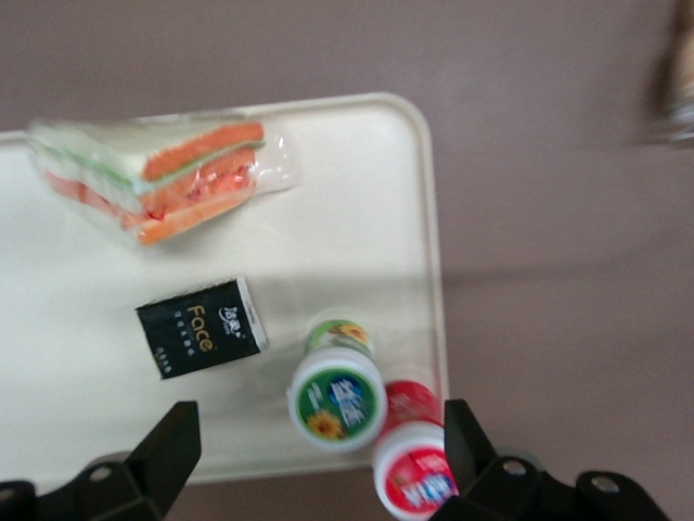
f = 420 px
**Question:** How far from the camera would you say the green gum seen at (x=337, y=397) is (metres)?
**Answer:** 0.231

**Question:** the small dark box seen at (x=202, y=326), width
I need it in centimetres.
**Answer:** 5.2

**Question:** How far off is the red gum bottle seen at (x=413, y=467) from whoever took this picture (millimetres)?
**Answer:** 238

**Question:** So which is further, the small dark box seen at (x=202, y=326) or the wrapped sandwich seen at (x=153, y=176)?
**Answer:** small dark box

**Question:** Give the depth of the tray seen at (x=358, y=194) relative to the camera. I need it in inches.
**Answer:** 11.7

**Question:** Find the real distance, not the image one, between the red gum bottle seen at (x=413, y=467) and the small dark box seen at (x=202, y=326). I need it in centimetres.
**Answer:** 16.0

